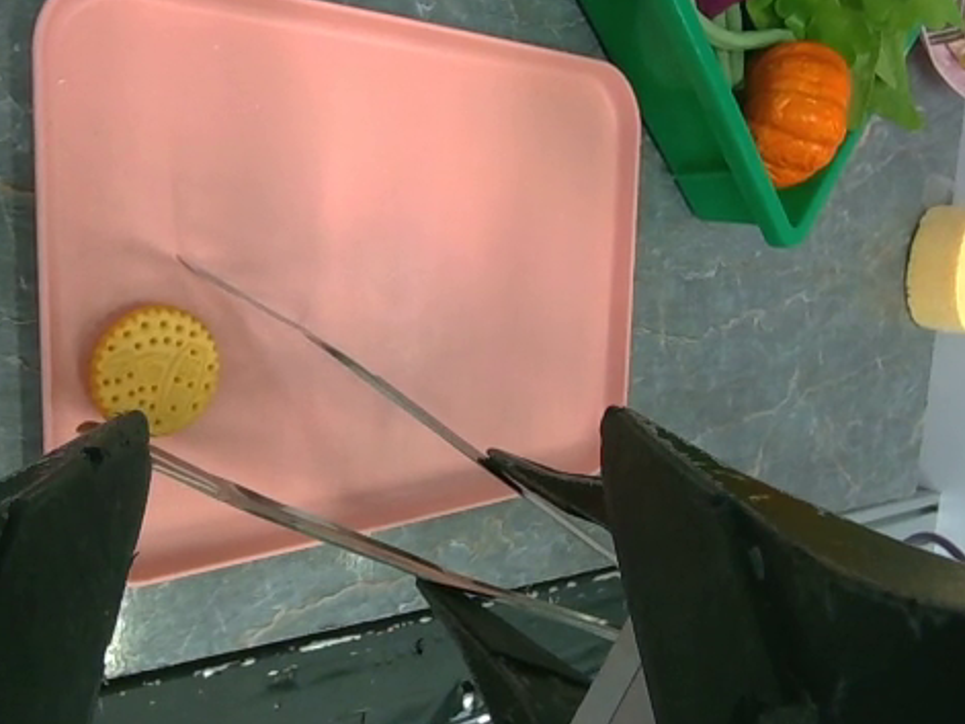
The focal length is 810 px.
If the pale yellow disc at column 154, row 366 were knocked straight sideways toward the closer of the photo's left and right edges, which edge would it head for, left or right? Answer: left
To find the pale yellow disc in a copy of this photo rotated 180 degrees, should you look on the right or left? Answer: right
